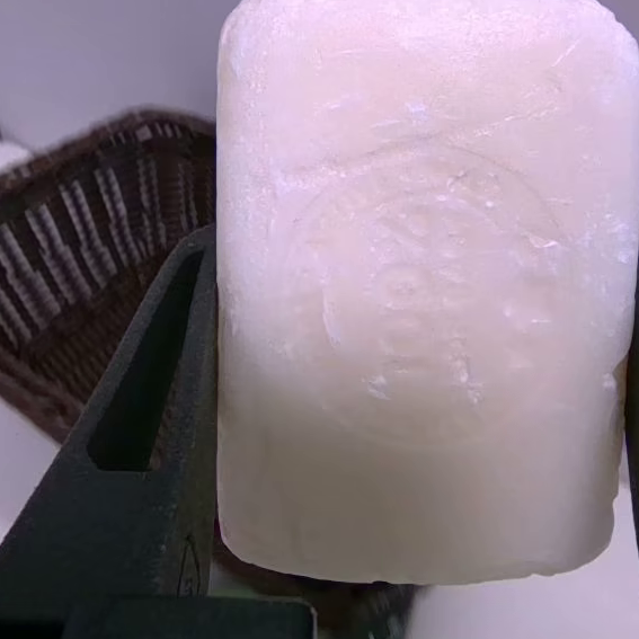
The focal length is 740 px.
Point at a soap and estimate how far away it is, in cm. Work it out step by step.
Location: (433, 103)
Endpoints: (218, 279), (635, 283)
Size in pixels = √((635 - 218)² + (283 - 279)²) = 417 px
Actual size ≈ 6.2 cm
Distance = focal length × actual size / size in pixels = 740 × 6.2 / 417 = 11.0 cm
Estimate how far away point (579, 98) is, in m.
0.103
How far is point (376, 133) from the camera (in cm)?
10.4
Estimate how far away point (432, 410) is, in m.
0.108
